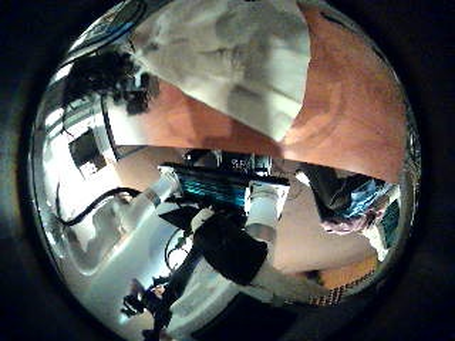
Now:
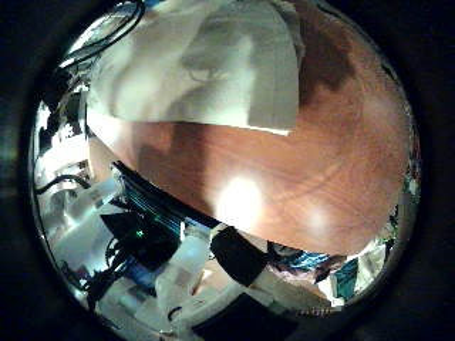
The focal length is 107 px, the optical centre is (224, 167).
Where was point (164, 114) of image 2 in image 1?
[234, 83]
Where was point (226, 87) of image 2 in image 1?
[274, 59]
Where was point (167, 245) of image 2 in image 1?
[231, 221]
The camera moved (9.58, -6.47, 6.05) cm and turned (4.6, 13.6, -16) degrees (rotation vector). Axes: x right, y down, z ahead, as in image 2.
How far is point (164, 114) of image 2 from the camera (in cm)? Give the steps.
In image 1: (234, 83)
Lens distortion: too large to triangulate
Depth by eye ≈ 11.7 cm
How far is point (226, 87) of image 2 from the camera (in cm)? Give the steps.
In image 1: (274, 59)
Lens distortion: too large to triangulate
Depth by eye ≈ 9.2 cm
